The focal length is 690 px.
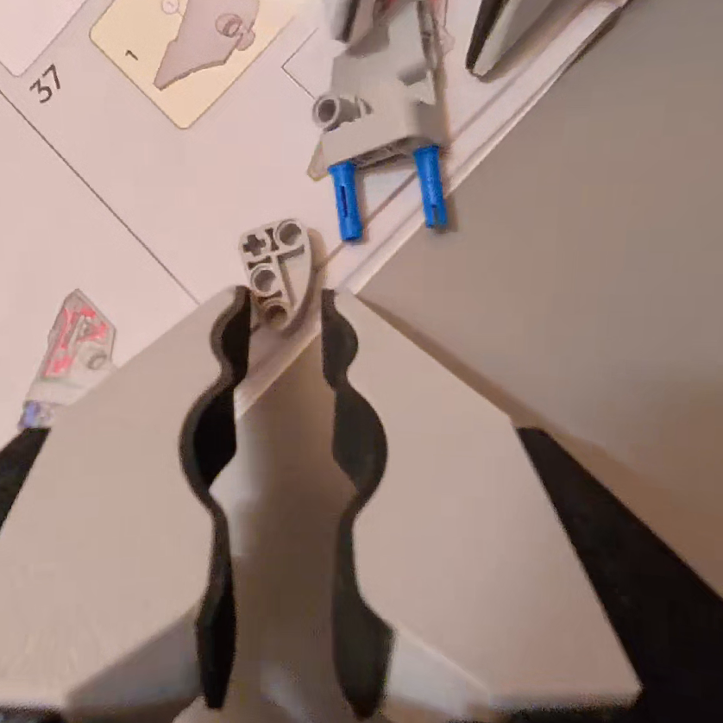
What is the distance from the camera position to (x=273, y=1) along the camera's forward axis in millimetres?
163

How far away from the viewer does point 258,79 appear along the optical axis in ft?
0.53

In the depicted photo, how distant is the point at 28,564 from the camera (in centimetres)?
7.2

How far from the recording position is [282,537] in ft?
0.49

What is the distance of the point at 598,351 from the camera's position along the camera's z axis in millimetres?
150

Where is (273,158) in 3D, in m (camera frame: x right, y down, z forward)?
(-0.021, -0.046, 0.158)

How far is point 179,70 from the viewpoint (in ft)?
0.53

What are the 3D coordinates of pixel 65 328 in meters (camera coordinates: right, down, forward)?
(-0.071, -0.008, 0.158)

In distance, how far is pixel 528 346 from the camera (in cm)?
15.1

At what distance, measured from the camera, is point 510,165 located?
0.513ft

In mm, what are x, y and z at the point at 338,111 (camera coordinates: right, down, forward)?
(-6, -55, 154)

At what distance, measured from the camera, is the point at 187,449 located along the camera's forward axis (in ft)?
0.30
